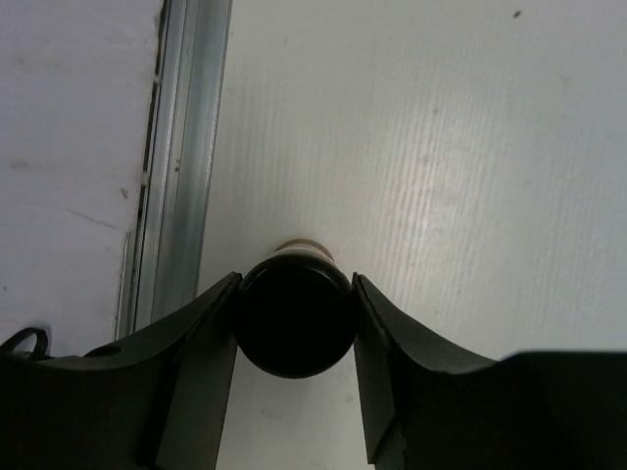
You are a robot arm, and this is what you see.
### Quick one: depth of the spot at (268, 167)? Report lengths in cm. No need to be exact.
24 cm or so.

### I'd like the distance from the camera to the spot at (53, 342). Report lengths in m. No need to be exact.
About 0.25 m.

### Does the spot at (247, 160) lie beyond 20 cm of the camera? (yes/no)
Yes.

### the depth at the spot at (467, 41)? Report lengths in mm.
About 233 mm from the camera.

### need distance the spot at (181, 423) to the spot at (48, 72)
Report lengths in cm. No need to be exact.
roughly 26 cm

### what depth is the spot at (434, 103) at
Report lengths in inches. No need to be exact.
Close to 9 in.

